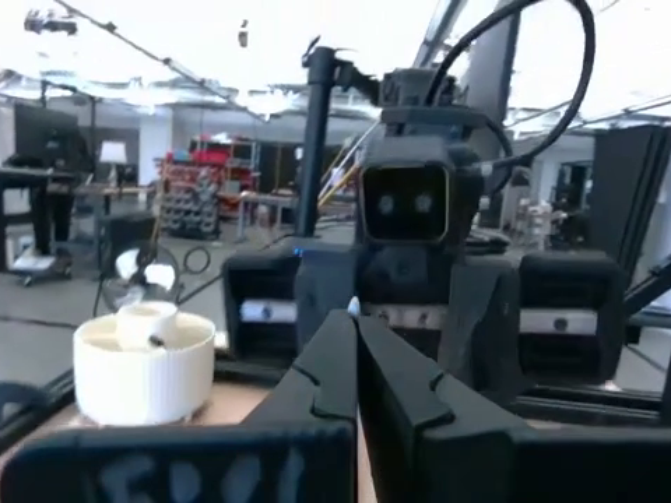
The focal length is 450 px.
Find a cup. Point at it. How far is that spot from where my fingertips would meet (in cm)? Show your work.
Where the fingertips would meet: at (360, 334), depth ≈ 11.0 cm
Cup: at (144, 319), depth ≈ 47.1 cm
Forward = object depth - fingertip depth = 47.1 - 11.0 = 36.1 cm
Right of the fingertips ≈ -19.1 cm
Down from the fingertips ≈ 4.7 cm
Total distance = √(forward² + right² + down²) = √(36.1² + (-19.1)² + 4.7²) = 41.1 cm
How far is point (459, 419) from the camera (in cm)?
6.1
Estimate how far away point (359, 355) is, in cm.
8.7
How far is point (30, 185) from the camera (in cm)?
359.1
